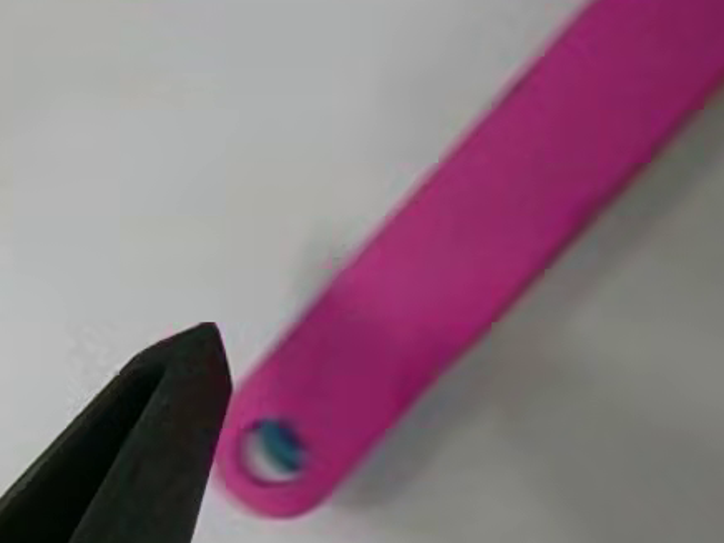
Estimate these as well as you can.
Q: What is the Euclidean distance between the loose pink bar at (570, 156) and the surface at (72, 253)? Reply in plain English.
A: A string stretched from the loose pink bar at (570, 156) to the surface at (72, 253) would measure 3.0 inches.
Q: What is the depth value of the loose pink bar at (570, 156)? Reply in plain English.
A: The estimated depth of the loose pink bar at (570, 156) from the camera is 5.9 inches.
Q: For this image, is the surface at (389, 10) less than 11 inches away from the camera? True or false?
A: true
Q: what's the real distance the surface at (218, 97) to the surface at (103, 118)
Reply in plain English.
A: Between the surface at (218, 97) and the surface at (103, 118), the distance is 0.7 inches.
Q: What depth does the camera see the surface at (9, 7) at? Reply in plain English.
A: Relative to the camera, the surface at (9, 7) sits at a depth of 7.0 inches.
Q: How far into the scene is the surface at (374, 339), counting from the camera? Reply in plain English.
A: The range from the camera to the surface at (374, 339) is 6.0 inches.
